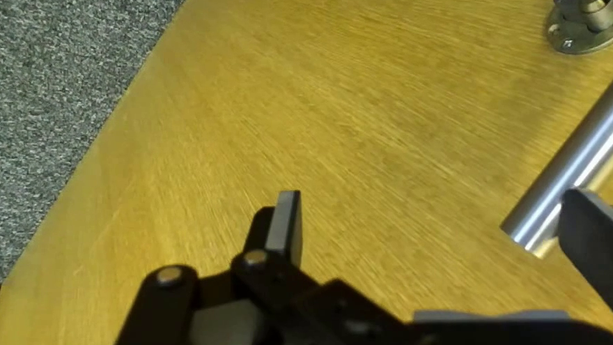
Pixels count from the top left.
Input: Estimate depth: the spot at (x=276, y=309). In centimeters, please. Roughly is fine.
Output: 10 cm.
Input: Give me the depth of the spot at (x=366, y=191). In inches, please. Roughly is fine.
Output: 12 in.
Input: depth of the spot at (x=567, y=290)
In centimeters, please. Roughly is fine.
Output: 19 cm.
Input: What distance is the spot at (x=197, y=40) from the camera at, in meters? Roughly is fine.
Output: 0.77 m.
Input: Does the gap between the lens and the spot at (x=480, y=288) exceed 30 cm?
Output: No.
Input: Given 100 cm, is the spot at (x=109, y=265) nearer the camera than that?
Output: Yes.
